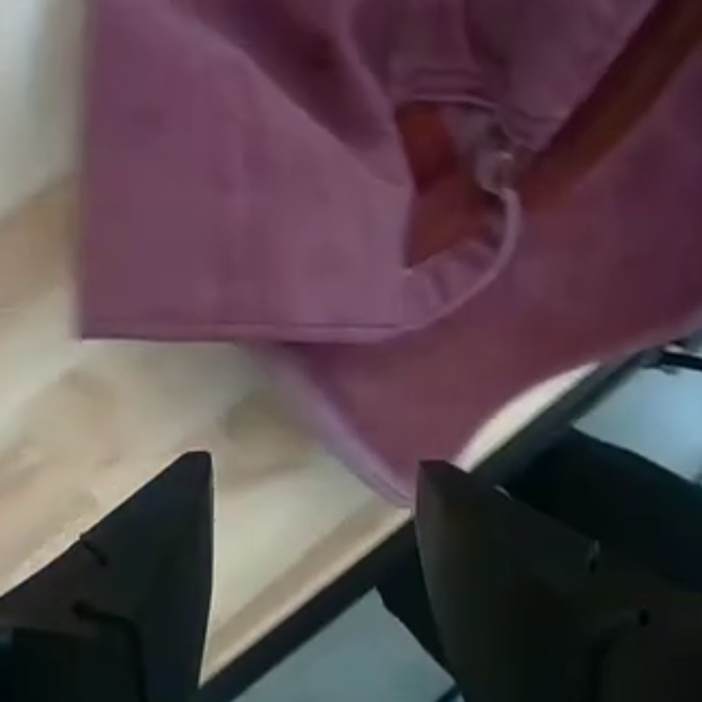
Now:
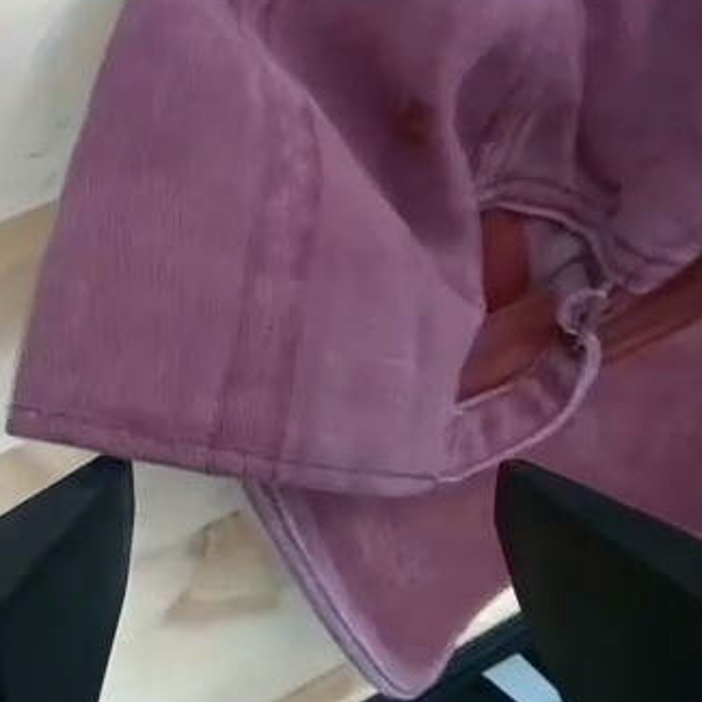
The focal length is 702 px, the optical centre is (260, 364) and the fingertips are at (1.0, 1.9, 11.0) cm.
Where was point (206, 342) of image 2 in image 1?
[196, 252]
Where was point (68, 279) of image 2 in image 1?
[98, 222]
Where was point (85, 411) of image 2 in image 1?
[128, 314]
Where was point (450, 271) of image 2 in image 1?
[376, 163]
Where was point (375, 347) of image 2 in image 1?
[327, 235]
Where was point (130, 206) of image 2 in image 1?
[128, 161]
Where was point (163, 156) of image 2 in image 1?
[140, 121]
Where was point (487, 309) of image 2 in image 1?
[416, 188]
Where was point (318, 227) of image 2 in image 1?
[265, 152]
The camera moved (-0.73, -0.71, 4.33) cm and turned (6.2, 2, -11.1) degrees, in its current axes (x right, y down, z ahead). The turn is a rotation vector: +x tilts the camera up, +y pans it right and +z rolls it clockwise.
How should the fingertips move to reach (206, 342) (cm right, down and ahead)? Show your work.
Same point in image 1: (196, 252)
Lens distortion: small
With the camera's turn undone = (196, 252) rotated by (-6.2, -2, 11.1) degrees = (188, 316)
Parallax in y = 316 - 342 = -26 px
Pixels from centre = 316 - 364 = -48 px
Depth = (focal length × move down - pixels from centre × move ahead) / parallax = (702 × (-0.71) - (-48) × 4.33) / (-26) = (-498.42 - (-207.84)) / (-26) = -290.58 / (-26) = 11.2 cm
Right of the camera = (x - centre x) × depth / focal length = (206 - 260) × 11.2 / 702 = -0.9 cm
Down from the camera = (y - centre y) × depth / focal length = (342 - 364) × 11.2 / 702 = -0.4 cm
From the fingertips = (right, down, depth) - fingertips = (-0.9, -0.4, 11.2) - (1.0, 1.9, 11.0) = (-1.9, -2.3, 0.2) cm
Between the fingers? no
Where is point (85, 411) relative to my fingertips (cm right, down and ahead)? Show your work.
Same point in image 1: (128, 314)
Lens distortion: small
With the camera's turn undone = (128, 314) rotated by (-6.2, -2, 11.1) degrees = (108, 363)
Parallax in y = 363 - 411 = -48 px
Pixels from centre = 363 - 364 = -1 px
Depth = (focal length × move down - pixels from centre × move ahead) / parallax = (702 × (-0.71) - (-1) × 4.33) / (-48) = (-498.42 - (-4.33)) / (-48) = -494.09 / (-48) = 10.3 cm
Right of the camera = (x - centre x) × depth / focal length = (85 - 260) × 10.3 / 702 = -2.6 cm
Down from the camera = (y - centre y) × depth / focal length = (411 - 364) × 10.3 / 702 = 0.7 cm
From the fingertips = (right, down, depth) - fingertips = (-2.6, 0.7, 10.3) - (1.0, 1.9, 11.0) = (-3.6, -1.2, -0.7) cm
Between the fingers? maybe
